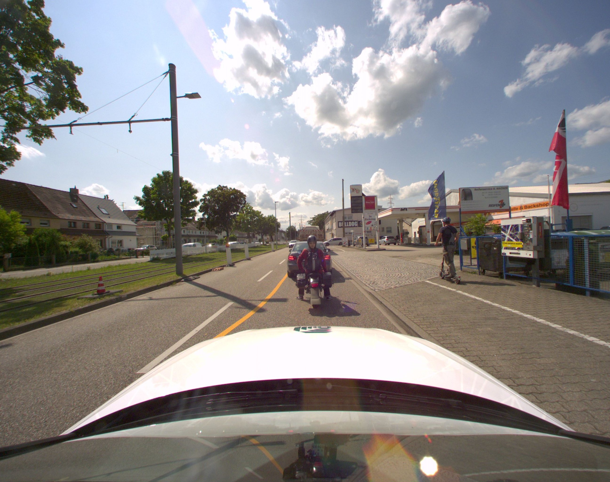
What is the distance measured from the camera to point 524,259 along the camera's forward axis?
5974 millimetres

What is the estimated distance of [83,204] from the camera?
36.7 meters

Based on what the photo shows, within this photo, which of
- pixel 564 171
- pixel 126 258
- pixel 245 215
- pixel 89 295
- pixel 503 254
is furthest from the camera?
pixel 245 215

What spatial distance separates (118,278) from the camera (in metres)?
11.1

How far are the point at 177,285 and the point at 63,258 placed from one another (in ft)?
71.9

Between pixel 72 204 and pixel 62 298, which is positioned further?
pixel 72 204

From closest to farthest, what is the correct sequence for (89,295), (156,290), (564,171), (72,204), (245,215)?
(89,295), (156,290), (564,171), (72,204), (245,215)

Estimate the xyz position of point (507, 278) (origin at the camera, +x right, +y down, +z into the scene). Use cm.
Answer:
(635, 124, 733)

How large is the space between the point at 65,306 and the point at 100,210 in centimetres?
4469

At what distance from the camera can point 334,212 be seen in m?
51.4

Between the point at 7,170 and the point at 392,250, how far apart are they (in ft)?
91.5

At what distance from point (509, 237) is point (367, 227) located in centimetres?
1985

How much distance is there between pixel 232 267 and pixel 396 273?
9.87m

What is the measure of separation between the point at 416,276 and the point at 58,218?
43519mm

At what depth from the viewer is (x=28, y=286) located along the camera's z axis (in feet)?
32.7

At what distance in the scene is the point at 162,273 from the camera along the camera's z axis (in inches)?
502

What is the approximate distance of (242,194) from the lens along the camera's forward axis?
43833mm

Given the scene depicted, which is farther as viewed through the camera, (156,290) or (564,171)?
(564,171)

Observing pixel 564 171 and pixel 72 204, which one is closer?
pixel 564 171

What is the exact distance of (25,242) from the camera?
22704 mm

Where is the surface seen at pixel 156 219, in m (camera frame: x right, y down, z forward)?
(-15.93, -2.11, 23.85)

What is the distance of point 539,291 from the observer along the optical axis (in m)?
5.22

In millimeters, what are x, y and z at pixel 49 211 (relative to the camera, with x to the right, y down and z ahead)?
(-34629, -3728, 30454)
